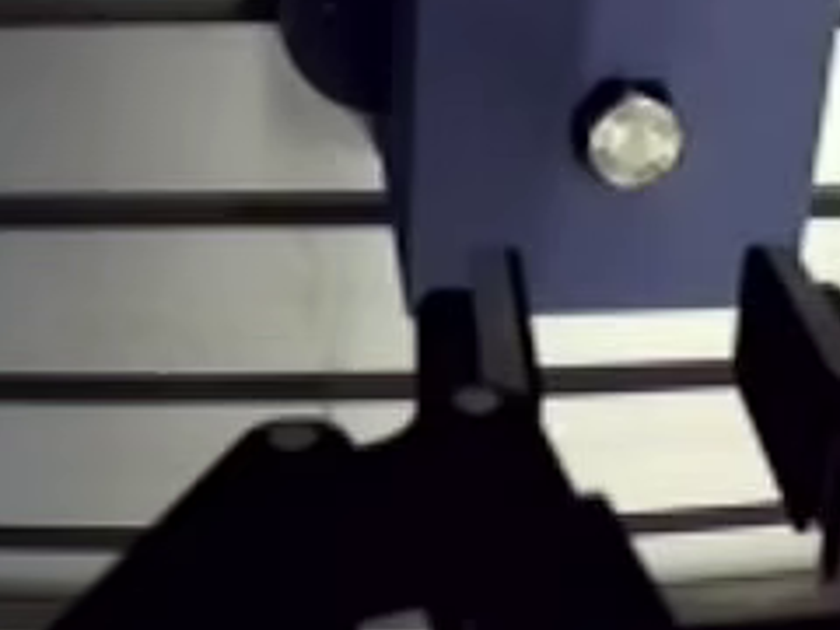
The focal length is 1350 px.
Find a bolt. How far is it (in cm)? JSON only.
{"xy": [631, 127], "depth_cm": 22.5}
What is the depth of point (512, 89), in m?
0.225
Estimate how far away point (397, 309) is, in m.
0.324
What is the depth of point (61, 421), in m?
0.331
